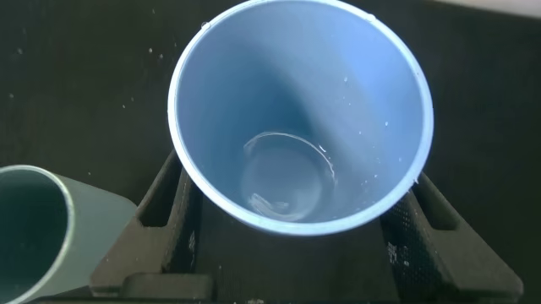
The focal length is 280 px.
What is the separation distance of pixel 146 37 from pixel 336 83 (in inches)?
10.10

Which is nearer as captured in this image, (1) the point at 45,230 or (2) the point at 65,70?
(1) the point at 45,230

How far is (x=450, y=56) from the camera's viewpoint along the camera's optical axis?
285 millimetres

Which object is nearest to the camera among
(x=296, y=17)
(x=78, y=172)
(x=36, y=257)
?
(x=296, y=17)

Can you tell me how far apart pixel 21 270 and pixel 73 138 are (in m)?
0.130

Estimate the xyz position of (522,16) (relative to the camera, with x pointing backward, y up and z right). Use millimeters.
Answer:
(-302, 154, 282)

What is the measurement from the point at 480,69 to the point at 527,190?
4.97 inches

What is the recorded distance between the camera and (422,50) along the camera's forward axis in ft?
0.942

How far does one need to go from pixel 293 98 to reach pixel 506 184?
23.0 cm

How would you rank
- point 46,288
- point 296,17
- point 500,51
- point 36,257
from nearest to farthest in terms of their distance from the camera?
point 296,17
point 46,288
point 36,257
point 500,51

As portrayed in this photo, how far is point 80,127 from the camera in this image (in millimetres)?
265

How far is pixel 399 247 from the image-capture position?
3.68 inches

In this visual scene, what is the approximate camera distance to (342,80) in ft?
0.394

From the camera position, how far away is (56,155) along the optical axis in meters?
0.256

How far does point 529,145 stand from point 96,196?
1.185ft

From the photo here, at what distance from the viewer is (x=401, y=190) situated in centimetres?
7.7

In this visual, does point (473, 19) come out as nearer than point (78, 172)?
No

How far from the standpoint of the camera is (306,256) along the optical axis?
225mm

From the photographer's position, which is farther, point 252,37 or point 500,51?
point 500,51

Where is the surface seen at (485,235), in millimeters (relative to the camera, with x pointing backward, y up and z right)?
(-227, -67, 182)

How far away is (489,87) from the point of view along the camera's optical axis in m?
0.272

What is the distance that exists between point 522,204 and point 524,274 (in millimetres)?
57

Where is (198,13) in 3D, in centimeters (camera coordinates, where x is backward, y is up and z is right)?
(-30.5, 15.9, -7.9)
